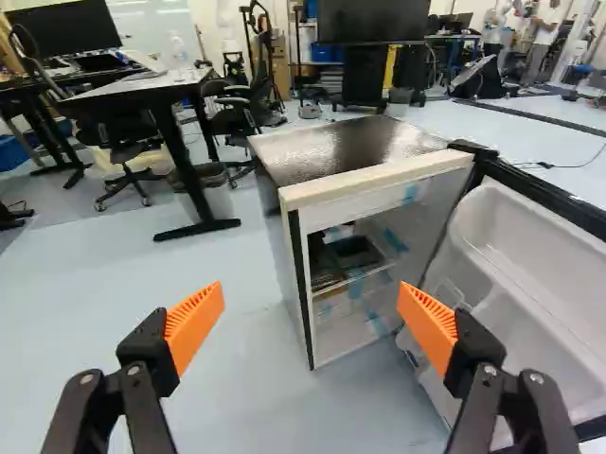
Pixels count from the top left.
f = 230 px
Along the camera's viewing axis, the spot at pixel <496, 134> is 286 centimetres out.
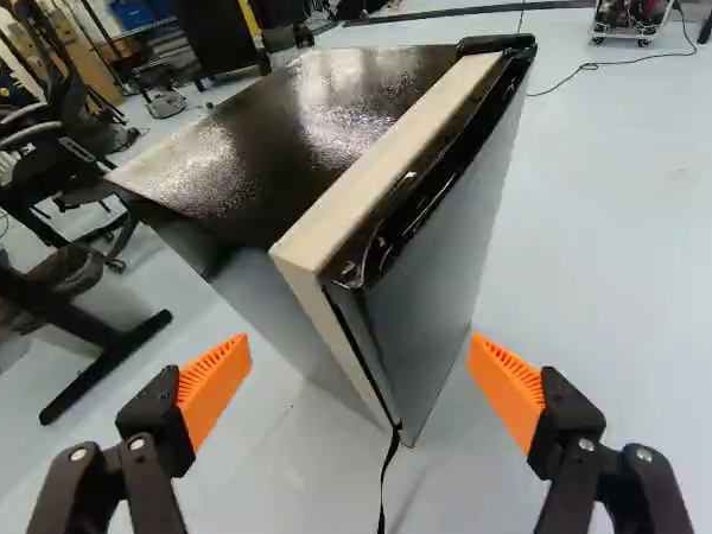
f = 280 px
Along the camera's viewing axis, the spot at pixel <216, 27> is 322 centimetres out.
